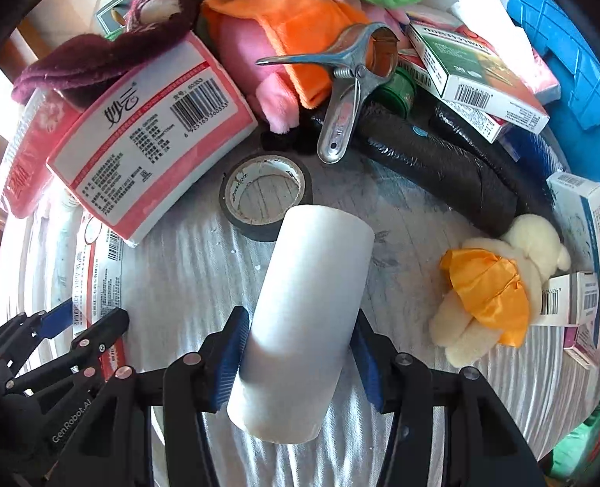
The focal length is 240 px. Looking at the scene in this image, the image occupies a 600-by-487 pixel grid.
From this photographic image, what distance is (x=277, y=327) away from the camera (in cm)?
8.5

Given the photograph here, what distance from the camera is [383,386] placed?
0.200ft

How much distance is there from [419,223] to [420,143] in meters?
0.050

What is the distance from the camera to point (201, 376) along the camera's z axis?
0.062m

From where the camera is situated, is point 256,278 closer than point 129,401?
No

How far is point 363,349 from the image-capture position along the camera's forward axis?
8.2 cm

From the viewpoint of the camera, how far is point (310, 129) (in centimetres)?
15.1

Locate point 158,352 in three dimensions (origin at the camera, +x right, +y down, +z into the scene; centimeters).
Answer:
(-9.0, 6.9, 12.2)

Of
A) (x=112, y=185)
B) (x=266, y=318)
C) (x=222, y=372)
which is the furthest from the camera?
(x=112, y=185)

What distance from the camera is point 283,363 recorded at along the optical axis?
79mm

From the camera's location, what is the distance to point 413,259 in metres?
0.128

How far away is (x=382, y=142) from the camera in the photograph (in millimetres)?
128

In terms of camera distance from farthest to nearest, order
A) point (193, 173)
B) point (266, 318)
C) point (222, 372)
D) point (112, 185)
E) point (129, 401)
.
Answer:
point (193, 173) → point (112, 185) → point (266, 318) → point (222, 372) → point (129, 401)

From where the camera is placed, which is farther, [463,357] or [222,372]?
[463,357]

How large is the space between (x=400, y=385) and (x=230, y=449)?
0.373 ft

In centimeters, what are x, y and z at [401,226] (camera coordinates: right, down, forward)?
(6.1, -1.0, 13.6)

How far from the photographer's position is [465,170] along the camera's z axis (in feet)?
0.365

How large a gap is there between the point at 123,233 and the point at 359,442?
19.8 cm

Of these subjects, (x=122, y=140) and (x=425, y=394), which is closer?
(x=425, y=394)

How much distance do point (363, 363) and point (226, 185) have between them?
0.119m

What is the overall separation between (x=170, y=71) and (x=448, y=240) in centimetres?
19.9

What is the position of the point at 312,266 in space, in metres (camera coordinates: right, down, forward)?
(0.005, 0.009, 0.092)

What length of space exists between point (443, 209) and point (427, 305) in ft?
0.211
